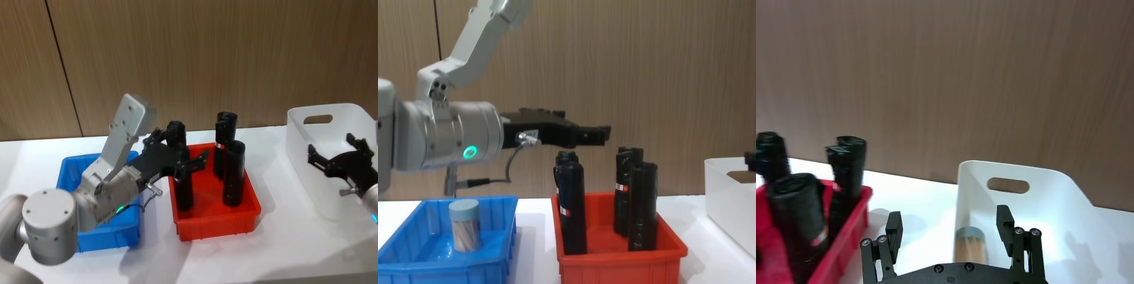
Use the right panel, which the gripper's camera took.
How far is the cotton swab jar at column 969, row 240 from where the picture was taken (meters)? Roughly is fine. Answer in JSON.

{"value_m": 0.35}

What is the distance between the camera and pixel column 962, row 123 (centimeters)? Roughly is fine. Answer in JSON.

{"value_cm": 49}

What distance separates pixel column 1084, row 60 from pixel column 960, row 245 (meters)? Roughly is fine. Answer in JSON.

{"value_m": 0.38}

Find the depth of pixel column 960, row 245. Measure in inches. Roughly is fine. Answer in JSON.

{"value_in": 14}

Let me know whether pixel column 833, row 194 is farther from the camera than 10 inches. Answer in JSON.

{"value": true}

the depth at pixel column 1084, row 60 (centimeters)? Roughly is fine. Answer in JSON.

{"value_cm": 41}

